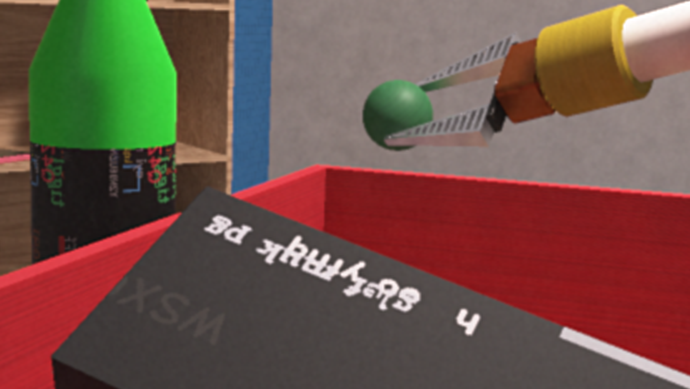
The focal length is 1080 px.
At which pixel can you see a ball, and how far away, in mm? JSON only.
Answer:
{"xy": [394, 112], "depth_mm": 841}

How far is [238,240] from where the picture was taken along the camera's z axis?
27.3 cm

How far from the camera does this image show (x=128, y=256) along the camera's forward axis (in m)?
0.468

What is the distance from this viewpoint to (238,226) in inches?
10.91

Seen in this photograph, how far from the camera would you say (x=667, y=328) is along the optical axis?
0.659 m

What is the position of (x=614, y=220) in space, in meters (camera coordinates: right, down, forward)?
(0.163, 0.016, 0.660)

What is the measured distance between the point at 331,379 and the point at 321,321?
1.8 centimetres

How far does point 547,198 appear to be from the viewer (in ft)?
2.198

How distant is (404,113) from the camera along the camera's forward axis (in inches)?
33.10

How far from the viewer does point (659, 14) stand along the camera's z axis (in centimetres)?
73.0

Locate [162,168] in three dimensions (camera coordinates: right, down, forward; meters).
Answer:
(-0.095, -0.013, 0.558)

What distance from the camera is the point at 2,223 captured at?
163.7 cm
